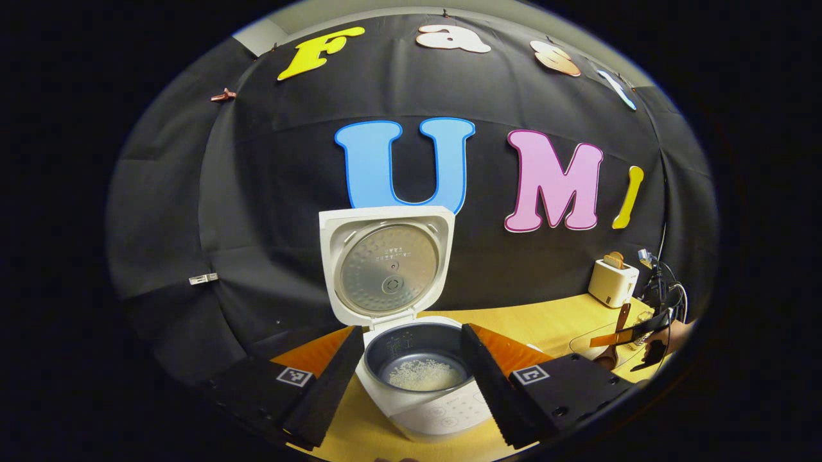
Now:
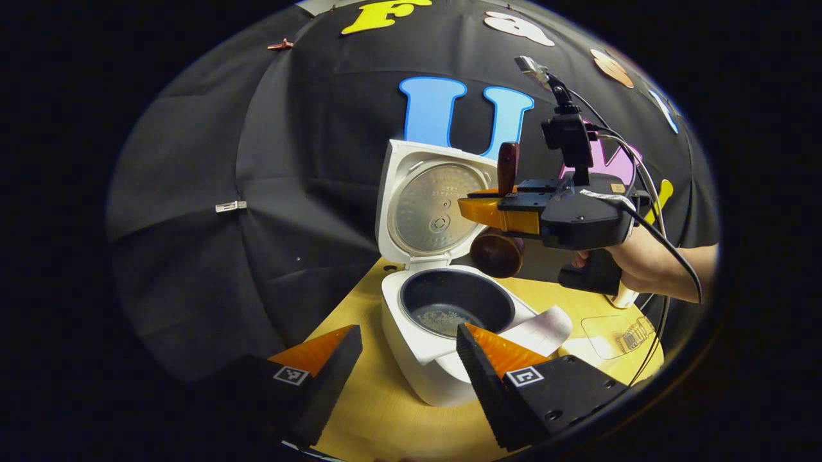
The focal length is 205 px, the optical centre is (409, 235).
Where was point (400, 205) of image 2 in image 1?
[345, 277]
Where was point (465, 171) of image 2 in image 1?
[406, 229]
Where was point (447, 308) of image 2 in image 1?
[423, 357]
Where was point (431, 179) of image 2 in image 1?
[370, 246]
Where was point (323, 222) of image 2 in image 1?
[293, 285]
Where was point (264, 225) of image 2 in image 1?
[238, 294]
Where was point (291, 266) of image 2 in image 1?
[273, 329]
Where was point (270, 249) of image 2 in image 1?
[249, 316]
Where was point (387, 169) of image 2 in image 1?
[321, 246]
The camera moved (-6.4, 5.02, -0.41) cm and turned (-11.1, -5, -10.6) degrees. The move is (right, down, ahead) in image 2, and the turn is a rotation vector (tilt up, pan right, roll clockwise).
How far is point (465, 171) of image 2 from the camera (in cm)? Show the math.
Same point in image 1: (406, 229)
Lens distortion: too large to triangulate
Estimated depth ≈ 32.4 cm
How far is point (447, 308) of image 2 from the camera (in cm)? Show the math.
Same point in image 1: (423, 357)
Lens distortion: too large to triangulate
Estimated depth ≈ 43.2 cm
